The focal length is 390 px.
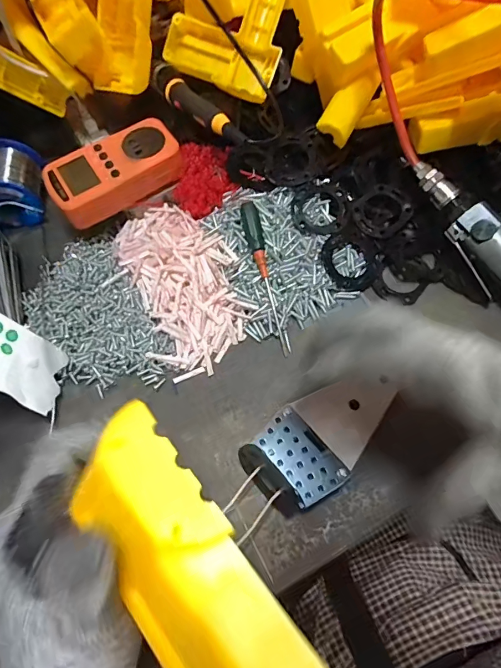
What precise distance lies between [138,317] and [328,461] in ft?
0.682

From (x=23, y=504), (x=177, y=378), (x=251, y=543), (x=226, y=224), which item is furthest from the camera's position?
(x=226, y=224)

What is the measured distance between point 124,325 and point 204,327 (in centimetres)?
7.4

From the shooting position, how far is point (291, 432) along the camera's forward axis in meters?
0.308

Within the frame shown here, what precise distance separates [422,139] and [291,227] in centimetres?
15.2

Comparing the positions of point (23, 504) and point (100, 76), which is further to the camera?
point (100, 76)

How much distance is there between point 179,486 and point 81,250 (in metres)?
0.328

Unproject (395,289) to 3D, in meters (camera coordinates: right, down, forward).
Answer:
(0.140, -0.042, 0.386)

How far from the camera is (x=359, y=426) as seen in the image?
1.053ft

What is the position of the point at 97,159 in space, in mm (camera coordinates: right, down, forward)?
(-146, -166, 375)

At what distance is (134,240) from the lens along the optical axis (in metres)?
0.398

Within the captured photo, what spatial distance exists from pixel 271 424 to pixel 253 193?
0.746ft

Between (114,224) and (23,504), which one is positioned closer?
(23,504)

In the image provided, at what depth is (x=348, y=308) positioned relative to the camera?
14.98 inches

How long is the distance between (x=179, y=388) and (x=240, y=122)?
0.284 meters

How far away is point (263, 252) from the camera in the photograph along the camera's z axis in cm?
37.0

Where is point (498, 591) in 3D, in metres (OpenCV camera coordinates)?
(0.242, 0.253, 0.389)

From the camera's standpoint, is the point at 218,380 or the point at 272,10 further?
the point at 272,10

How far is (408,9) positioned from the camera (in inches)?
13.70

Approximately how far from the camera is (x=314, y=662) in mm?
124

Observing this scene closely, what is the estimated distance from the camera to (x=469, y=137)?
383mm

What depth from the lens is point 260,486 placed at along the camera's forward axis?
0.316 m

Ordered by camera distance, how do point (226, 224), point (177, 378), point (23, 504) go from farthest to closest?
point (226, 224)
point (177, 378)
point (23, 504)
